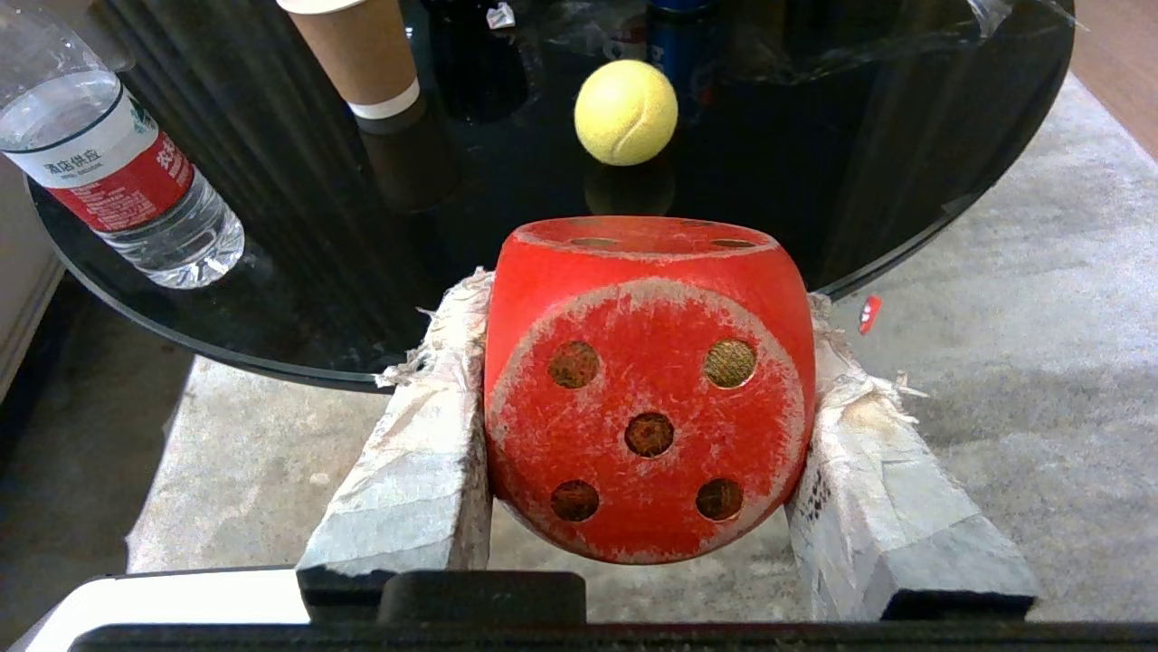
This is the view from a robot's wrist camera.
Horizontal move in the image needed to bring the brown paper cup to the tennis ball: right.
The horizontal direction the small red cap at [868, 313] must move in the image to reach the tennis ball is left.
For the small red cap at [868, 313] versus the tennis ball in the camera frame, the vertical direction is down.
